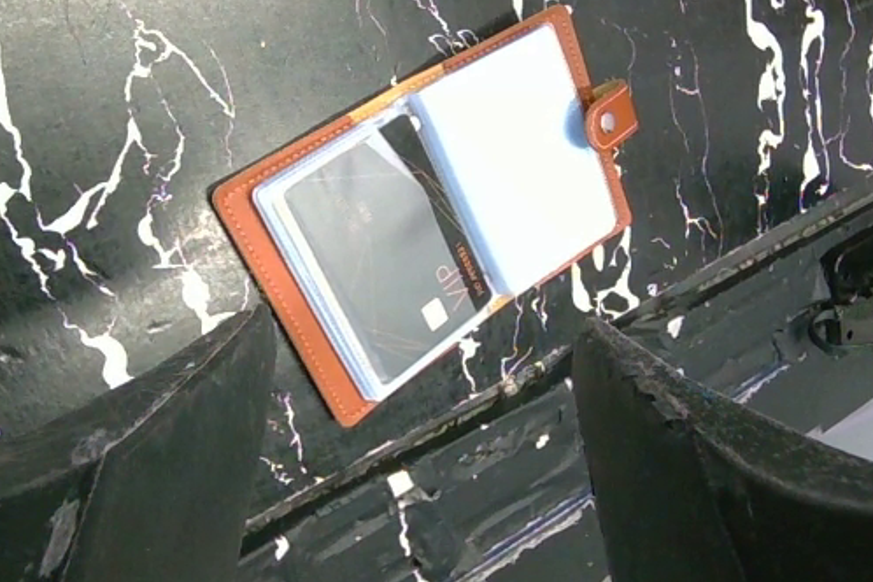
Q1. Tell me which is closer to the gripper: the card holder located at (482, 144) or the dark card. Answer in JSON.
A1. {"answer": "dark card"}

